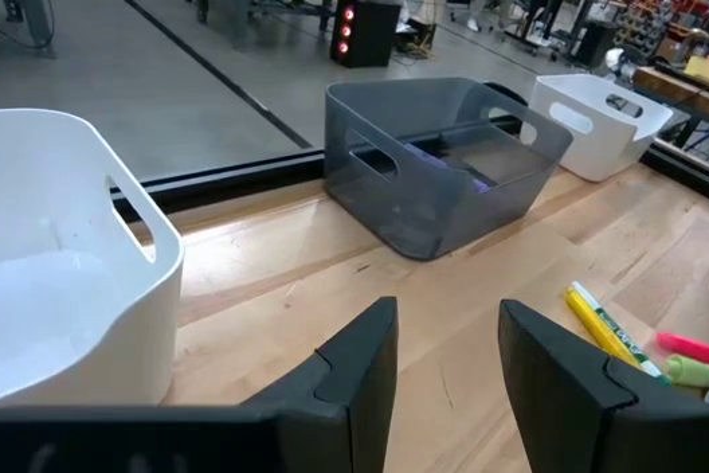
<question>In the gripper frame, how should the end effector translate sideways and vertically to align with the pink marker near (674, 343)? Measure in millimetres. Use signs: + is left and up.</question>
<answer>(-179, -121)</answer>
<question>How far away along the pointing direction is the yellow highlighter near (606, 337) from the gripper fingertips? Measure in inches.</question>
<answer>6.5</answer>
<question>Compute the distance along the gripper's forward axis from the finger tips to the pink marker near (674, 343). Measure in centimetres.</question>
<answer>17.8</answer>
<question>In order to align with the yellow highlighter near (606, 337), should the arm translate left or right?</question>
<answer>right</answer>
